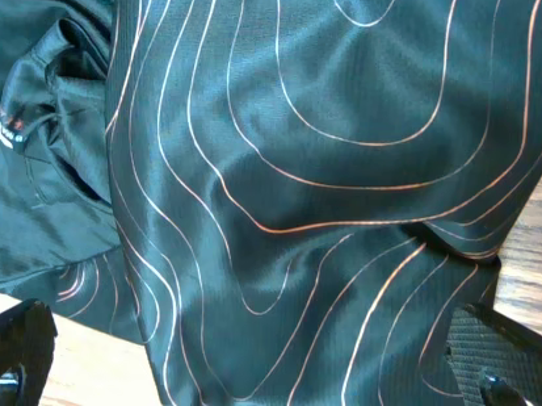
Query: gripper to the lined fabric seen at (290, 96) move?? left right up down fwd back
A: right by 1.3 cm / down by 3.4 cm / forward by 6.6 cm
B: right by 1.3 cm / up by 3.4 cm / forward by 6.6 cm
Result: B
